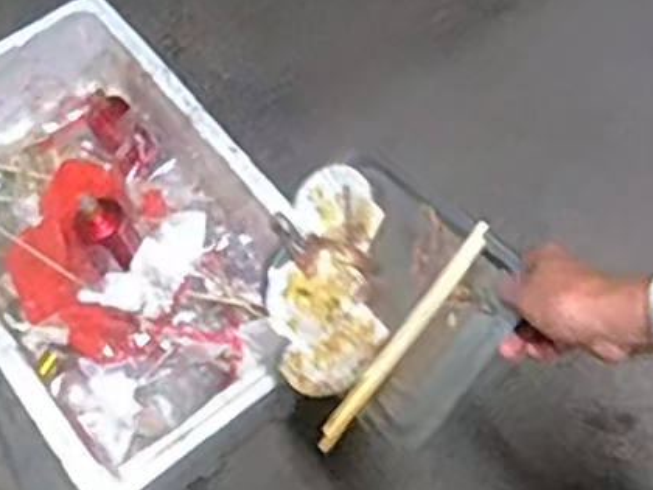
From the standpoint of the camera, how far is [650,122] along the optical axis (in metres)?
2.081

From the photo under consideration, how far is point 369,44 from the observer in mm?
2167

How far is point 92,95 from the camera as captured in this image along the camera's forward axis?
1.744m

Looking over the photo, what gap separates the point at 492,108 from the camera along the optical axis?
85.76 inches

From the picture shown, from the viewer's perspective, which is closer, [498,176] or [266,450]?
[266,450]

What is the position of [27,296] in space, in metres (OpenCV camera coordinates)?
(-0.459, 0.079, 1.461)

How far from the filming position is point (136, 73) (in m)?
1.660

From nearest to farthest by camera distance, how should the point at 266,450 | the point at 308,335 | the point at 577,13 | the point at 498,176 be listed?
the point at 308,335, the point at 266,450, the point at 577,13, the point at 498,176

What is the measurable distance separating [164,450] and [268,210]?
39.1 cm

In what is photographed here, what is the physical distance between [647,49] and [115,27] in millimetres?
1092

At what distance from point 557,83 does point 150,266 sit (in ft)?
3.473

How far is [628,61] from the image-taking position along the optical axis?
2021 millimetres

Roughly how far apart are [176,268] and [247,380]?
0.239 m

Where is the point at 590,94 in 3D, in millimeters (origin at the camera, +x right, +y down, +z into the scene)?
(560, -324, 2090)

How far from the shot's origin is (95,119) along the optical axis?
168.1 cm

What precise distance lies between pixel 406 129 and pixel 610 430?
940 mm

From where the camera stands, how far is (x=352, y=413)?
839 mm

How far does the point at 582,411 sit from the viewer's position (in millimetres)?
1506

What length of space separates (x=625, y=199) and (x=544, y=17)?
441 millimetres

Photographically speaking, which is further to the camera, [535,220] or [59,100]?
[535,220]

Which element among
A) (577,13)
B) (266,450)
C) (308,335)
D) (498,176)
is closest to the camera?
(308,335)

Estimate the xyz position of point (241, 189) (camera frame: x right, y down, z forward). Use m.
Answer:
(-0.132, -0.087, 1.491)
